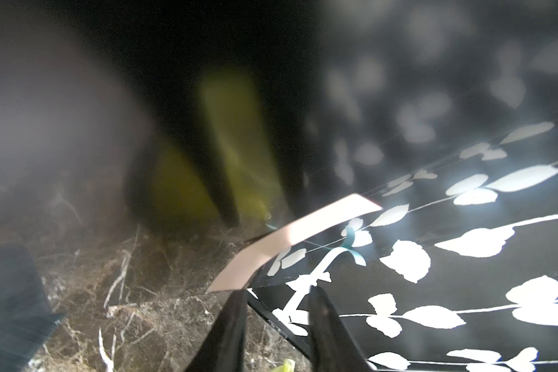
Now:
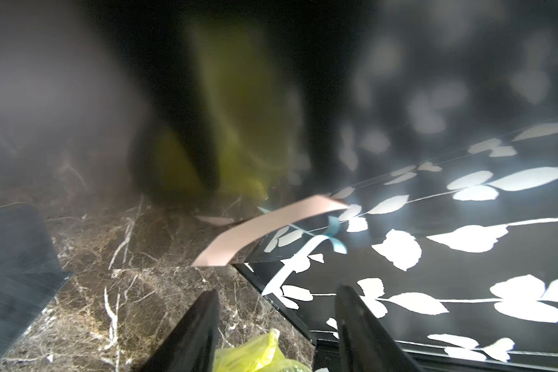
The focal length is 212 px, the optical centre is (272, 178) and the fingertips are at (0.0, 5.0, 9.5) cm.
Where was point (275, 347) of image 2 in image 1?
out of view
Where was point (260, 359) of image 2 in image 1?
out of view
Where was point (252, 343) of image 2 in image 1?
out of view
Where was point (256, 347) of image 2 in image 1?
out of view
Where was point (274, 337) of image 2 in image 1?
[289, 369]
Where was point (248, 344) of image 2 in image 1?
out of view
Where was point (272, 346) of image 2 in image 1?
out of view
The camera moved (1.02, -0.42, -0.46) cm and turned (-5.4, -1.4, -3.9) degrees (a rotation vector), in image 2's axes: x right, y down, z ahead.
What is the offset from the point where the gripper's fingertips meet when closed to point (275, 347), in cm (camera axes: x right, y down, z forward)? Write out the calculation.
Same point in image 1: out of view, so can't triangulate
Depth ≈ 25.3 cm
Right of the camera ≈ 0.3 cm
Down from the camera ≈ 19.0 cm
From the fingertips = (right, down, depth) - fingertips = (0.3, 19.0, 25.3) - (0.0, 5.0, 9.5) = (0.3, 14.0, 15.8) cm
Would closing now pinch that exact spot? no
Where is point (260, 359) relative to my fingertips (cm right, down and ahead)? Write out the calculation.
Same point in image 1: out of view, so can't triangulate
Depth ≈ 22.7 cm
Right of the camera ≈ -1.3 cm
Down from the camera ≈ 18.2 cm
From the fingertips = (right, down, depth) - fingertips = (-1.3, 18.2, 22.7) - (0.0, 5.0, 9.5) = (-1.3, 13.2, 13.2) cm
Would closing now pinch that exact spot? no
